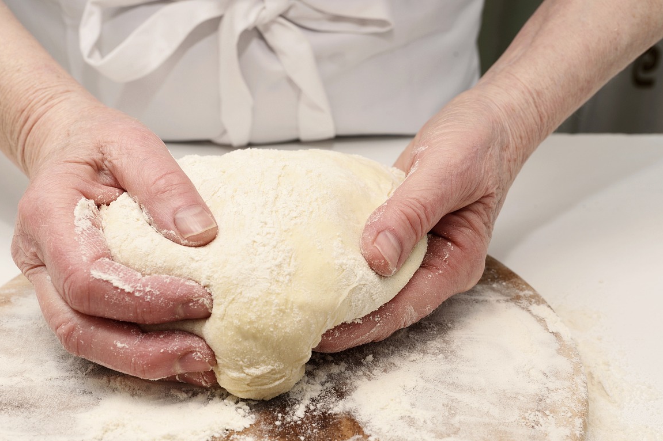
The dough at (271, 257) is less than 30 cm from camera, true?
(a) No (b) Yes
a

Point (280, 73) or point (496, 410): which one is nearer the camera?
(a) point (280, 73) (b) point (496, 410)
b

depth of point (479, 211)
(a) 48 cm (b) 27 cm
a

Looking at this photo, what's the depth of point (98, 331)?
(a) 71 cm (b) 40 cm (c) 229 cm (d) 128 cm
b

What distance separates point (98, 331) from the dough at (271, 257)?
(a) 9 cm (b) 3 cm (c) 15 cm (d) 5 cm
a

